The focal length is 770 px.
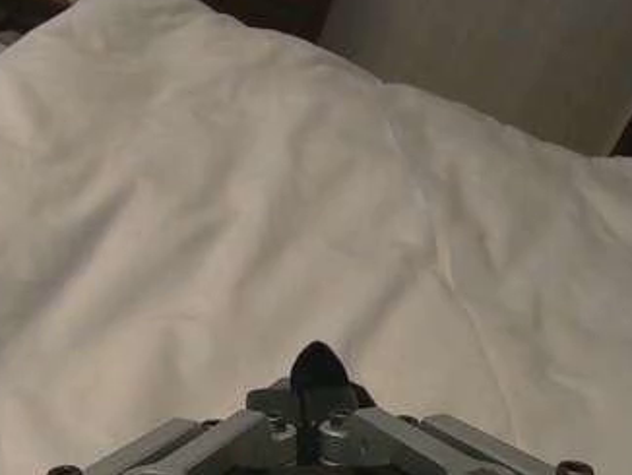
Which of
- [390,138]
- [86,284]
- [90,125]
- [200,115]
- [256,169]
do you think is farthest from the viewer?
[390,138]

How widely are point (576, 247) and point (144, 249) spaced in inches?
23.65

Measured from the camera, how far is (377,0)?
3332 millimetres

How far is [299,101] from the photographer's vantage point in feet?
3.33

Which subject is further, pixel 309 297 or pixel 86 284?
pixel 309 297

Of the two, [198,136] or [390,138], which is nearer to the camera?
[198,136]

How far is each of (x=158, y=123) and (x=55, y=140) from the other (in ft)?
0.57

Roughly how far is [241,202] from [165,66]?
0.41m

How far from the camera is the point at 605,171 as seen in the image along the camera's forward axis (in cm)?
145.6

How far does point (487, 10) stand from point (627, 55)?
0.68 metres

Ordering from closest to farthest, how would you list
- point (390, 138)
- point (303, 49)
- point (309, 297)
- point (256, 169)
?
point (309, 297), point (256, 169), point (390, 138), point (303, 49)

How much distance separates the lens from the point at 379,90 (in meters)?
1.34

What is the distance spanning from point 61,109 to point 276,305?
11.14 inches

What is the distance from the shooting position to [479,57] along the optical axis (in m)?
3.47

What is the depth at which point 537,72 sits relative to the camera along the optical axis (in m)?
3.52

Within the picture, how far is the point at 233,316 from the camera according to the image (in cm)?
50.4

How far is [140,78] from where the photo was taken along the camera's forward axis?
0.90 m

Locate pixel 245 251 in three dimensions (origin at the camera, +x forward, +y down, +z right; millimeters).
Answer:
(583, 10, -55)

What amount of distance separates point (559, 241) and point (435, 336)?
0.42 meters

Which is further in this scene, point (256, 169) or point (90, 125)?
point (256, 169)

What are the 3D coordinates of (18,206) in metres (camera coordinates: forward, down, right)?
(0.479, -0.020, -0.192)

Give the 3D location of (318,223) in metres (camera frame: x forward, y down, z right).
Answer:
(0.684, -0.012, 0.001)

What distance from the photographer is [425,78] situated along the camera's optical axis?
3.48 m
